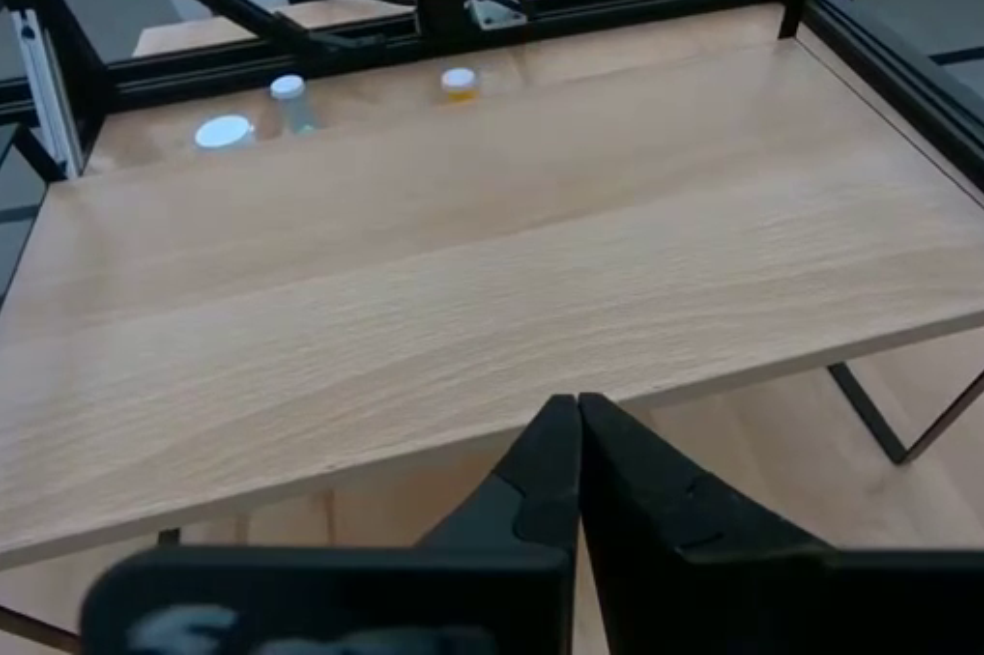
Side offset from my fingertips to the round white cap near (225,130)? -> 0.213 m left
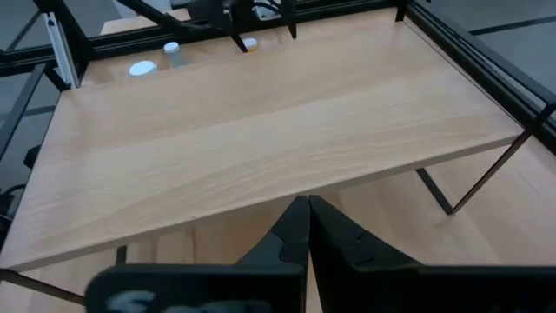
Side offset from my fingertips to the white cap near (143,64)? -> 0.222 m left
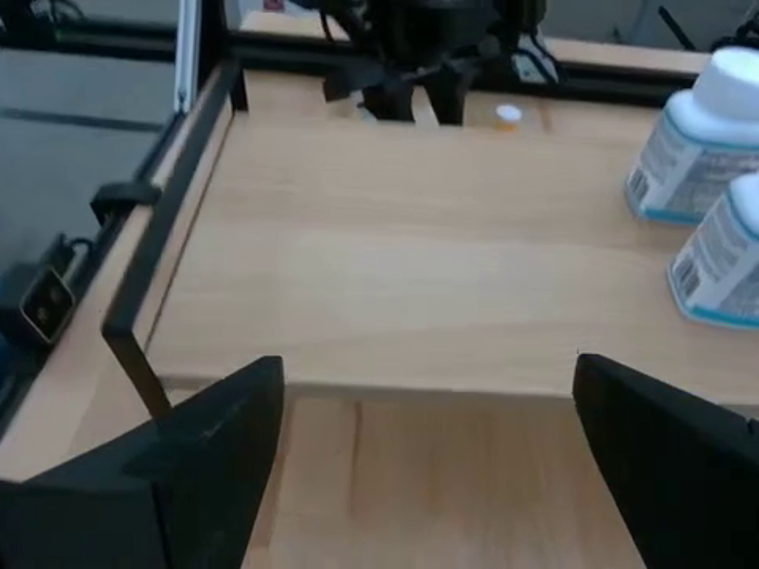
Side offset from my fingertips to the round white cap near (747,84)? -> 0.152 m right
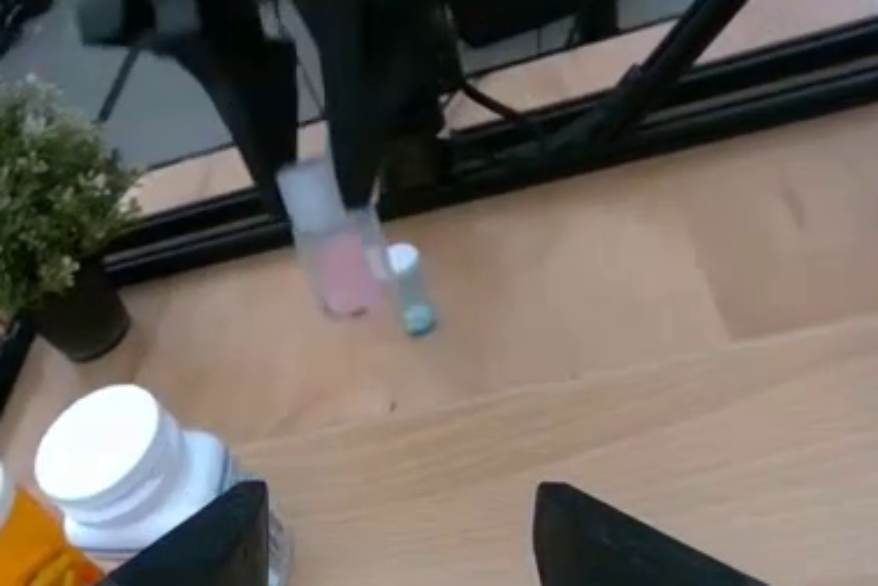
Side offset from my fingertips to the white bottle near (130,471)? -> 0.062 m left
